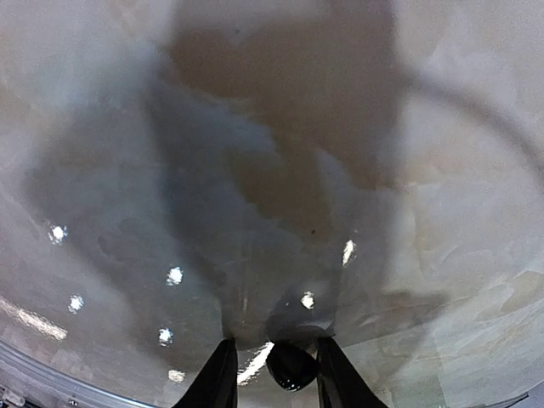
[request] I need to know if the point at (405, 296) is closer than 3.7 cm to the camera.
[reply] no
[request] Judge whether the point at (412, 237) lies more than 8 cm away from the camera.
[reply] no
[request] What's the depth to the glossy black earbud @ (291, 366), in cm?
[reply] 8.6 cm
